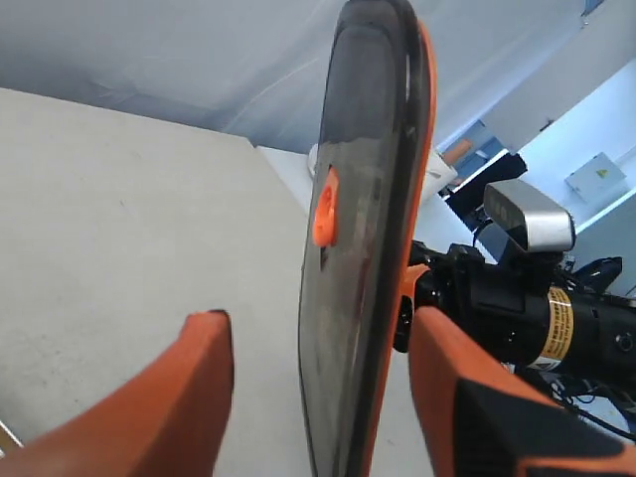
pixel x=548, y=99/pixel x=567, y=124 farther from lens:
Pixel x=567, y=124.
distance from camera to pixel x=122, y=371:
45.2 cm.
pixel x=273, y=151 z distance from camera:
108.6 cm.
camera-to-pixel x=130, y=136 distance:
73.0 cm.
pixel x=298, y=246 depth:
88.2 cm.
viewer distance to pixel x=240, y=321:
61.9 cm.
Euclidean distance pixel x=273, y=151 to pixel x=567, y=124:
275.8 cm.
